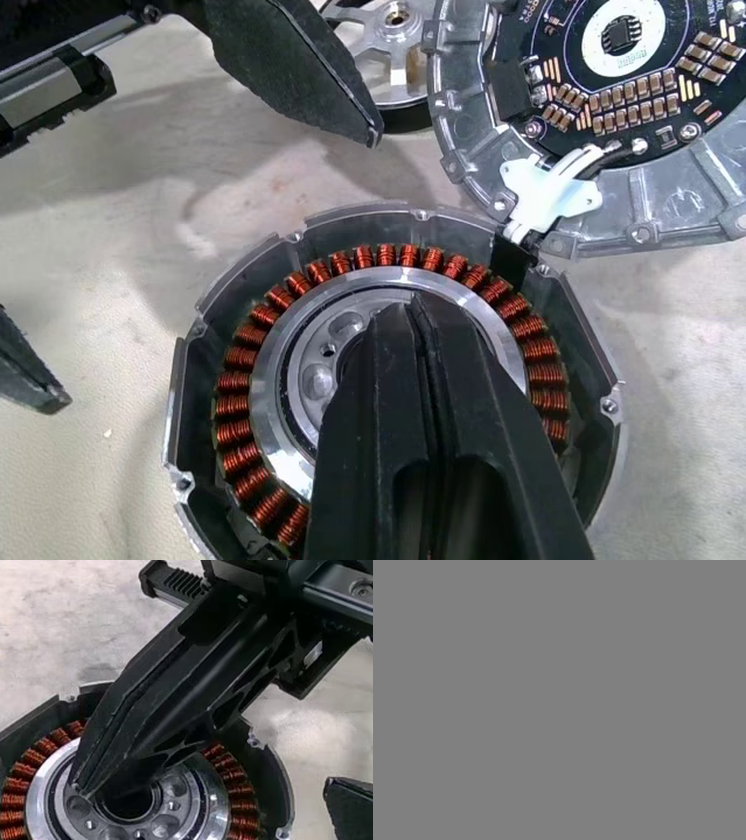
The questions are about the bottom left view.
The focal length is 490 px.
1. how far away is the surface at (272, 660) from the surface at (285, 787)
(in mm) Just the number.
41
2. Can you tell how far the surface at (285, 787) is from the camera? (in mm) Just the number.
154
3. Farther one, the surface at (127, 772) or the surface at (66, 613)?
surface at (66, 613)
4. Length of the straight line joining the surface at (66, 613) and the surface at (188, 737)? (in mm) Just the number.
141
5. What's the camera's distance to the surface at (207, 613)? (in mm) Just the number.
138
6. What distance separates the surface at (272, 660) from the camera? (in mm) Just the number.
140
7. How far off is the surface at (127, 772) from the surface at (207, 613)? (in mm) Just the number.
49
